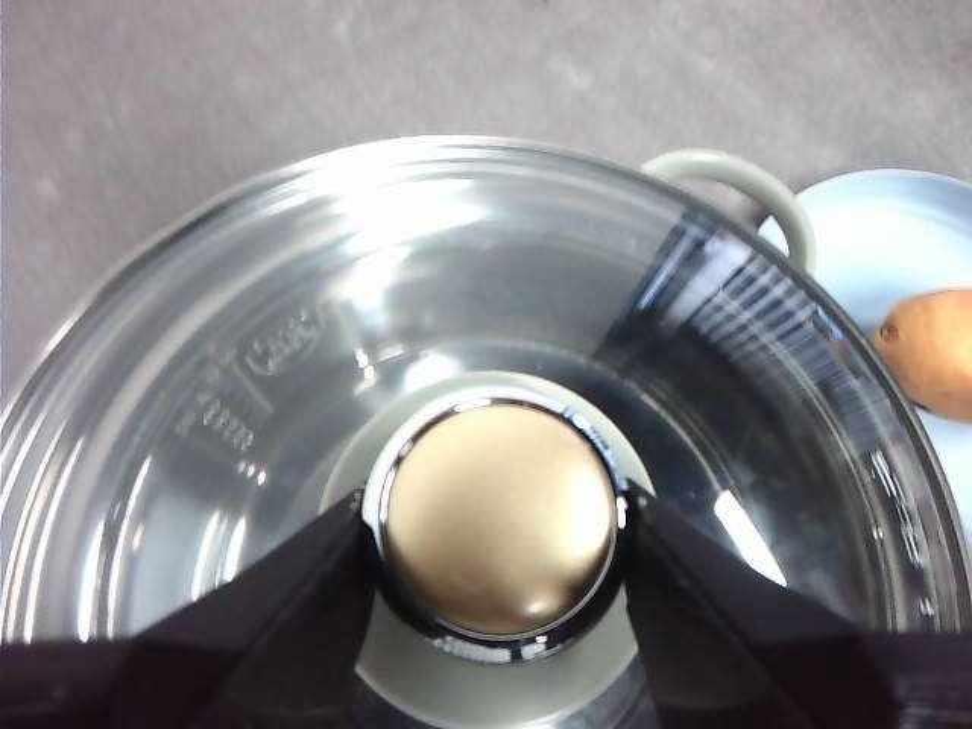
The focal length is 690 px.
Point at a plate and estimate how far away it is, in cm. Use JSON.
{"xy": [892, 228], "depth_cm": 36.4}
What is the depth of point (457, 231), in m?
0.192
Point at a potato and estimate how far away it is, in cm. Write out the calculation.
Location: (922, 337)
Edges: (922, 295), (922, 404)
Size in the image = 404 − 295 = 109 px
True size ≈ 4.9 cm
Distance from the camera = focal length × true size ÷ size in the image = 690 × 4.9 ÷ 109 = 31.0 cm
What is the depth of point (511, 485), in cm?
10.5
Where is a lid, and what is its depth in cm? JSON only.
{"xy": [237, 378], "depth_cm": 18.5}
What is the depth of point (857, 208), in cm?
36.5
